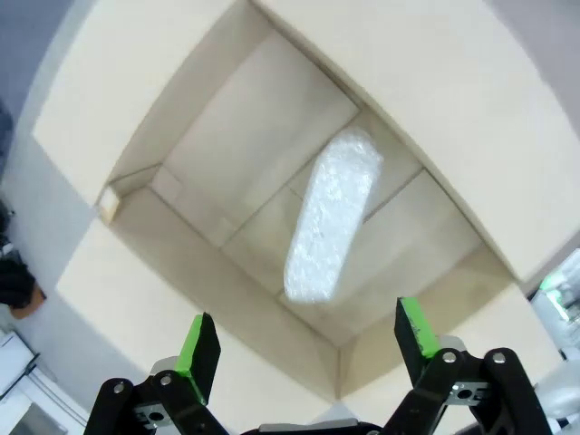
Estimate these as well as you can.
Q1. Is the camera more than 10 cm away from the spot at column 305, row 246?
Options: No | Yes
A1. Yes

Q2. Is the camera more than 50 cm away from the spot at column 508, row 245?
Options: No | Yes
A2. No

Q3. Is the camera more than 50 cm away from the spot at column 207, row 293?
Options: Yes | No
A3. No

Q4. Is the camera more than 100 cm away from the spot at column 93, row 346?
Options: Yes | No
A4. Yes

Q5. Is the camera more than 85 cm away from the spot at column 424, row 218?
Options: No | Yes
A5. No

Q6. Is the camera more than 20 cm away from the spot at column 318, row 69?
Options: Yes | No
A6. Yes

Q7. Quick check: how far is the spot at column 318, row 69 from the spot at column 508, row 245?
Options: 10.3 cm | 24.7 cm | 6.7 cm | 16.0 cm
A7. 24.7 cm

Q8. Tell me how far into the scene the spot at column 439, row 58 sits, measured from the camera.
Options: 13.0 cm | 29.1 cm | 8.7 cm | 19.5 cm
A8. 19.5 cm

